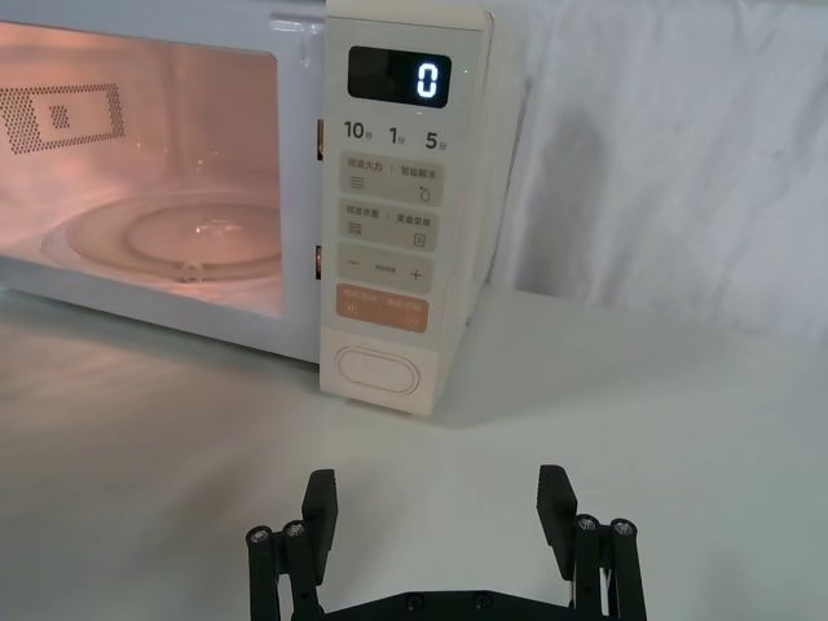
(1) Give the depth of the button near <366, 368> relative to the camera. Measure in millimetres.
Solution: 339
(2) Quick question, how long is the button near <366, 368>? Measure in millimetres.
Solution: 57
